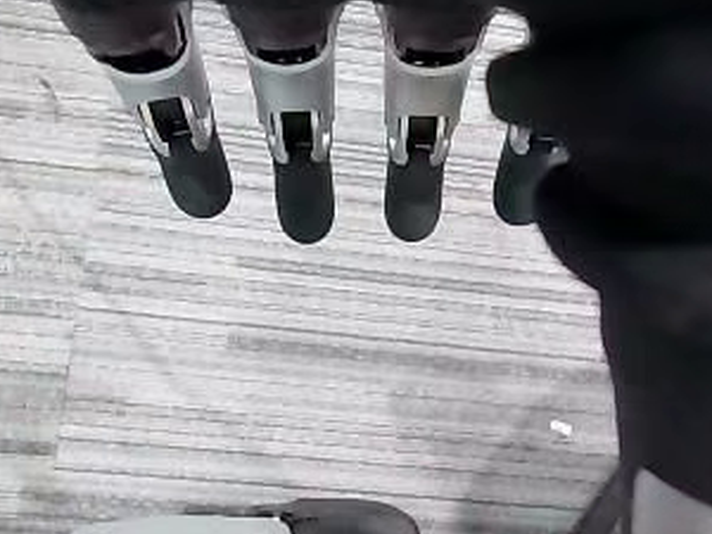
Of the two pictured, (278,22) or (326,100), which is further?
(326,100)

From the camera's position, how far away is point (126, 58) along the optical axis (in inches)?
5.37

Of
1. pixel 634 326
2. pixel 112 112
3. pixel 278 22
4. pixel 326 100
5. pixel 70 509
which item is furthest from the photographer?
pixel 112 112

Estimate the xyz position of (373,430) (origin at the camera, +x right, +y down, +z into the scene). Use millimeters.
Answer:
(14, 128, 553)

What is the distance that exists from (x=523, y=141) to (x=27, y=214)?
1.771 feet

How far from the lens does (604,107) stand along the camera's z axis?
0.061m

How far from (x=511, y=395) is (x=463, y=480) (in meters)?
0.081

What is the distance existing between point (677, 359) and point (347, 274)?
54.0 centimetres

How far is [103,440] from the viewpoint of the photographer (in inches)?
21.10

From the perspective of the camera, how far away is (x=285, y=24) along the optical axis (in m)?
0.136

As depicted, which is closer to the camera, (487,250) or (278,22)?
(278,22)

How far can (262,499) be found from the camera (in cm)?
52.6

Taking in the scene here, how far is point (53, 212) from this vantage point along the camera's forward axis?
0.603 metres

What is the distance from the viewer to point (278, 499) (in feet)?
1.729

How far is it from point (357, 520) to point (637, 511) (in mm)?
475

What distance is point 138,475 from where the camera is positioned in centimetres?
52.7

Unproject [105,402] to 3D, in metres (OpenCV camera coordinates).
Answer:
(-0.191, 0.104, 0.547)

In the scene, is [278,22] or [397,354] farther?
[397,354]

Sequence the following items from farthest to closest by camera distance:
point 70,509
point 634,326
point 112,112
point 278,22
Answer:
point 112,112 > point 70,509 > point 278,22 > point 634,326

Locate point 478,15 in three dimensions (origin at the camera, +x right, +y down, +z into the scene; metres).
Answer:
(0.020, -0.040, 0.126)

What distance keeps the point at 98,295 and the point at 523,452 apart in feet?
1.175

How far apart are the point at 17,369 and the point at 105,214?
14.1 cm

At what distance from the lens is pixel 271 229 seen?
61.4 centimetres
